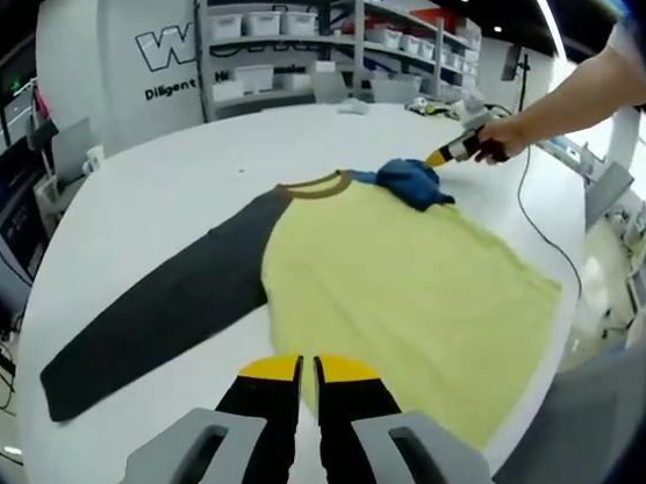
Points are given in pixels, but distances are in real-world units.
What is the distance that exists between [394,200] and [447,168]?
256mm

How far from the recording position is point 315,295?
24.2 centimetres

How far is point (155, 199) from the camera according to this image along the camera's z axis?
387 millimetres

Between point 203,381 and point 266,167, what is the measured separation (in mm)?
409

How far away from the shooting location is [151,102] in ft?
5.530

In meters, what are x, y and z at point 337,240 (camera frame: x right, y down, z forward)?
(0.018, -0.001, 0.306)

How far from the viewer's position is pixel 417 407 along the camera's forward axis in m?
0.158

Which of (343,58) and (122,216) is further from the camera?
(343,58)

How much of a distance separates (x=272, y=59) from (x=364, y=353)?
2.889 meters

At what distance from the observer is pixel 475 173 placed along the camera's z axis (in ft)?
1.731

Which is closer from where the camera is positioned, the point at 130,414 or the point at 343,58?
the point at 130,414

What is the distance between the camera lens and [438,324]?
0.719 ft

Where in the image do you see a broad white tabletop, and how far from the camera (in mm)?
(164, 187), 423 mm

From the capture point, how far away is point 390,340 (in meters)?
0.208

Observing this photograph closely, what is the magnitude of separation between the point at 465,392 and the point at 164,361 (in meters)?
0.274

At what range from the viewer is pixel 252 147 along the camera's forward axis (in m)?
0.570

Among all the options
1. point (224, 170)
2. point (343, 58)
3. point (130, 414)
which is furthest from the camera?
point (343, 58)

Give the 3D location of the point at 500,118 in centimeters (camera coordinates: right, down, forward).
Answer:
(34.5, -23.5, 33.9)
